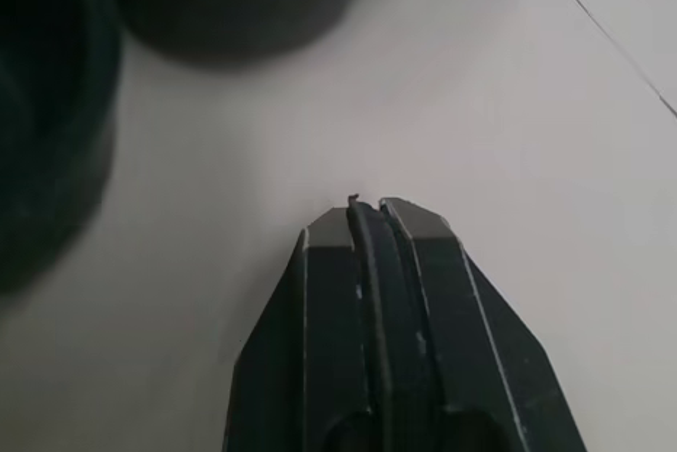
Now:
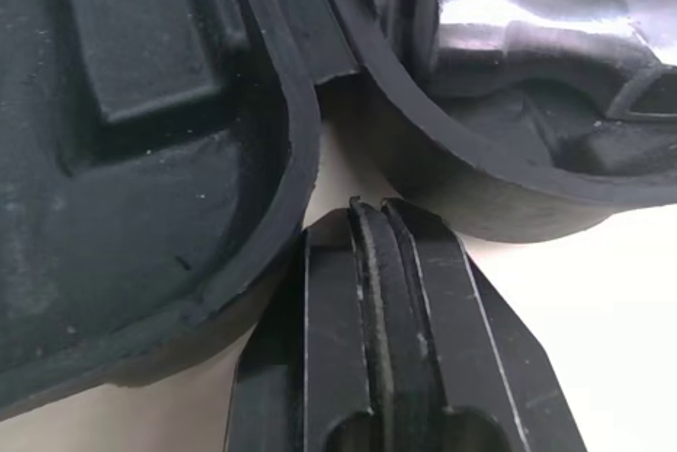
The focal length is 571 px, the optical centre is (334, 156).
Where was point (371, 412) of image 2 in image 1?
on the gripper
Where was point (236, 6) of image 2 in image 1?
moved
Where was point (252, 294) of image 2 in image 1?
on the gripper
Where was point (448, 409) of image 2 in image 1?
on the gripper
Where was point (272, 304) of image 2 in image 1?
on the gripper
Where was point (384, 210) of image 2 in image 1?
on the gripper
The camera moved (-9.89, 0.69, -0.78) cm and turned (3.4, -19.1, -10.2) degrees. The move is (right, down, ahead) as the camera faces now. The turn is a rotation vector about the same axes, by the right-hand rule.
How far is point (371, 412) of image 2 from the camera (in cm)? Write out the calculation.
In image 1: it moves with the camera, so can't triangulate
Depth by eye: about 5.7 cm
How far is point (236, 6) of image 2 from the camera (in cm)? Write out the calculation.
In image 1: it moved, so can't triangulate
Depth by eye: about 9.0 cm
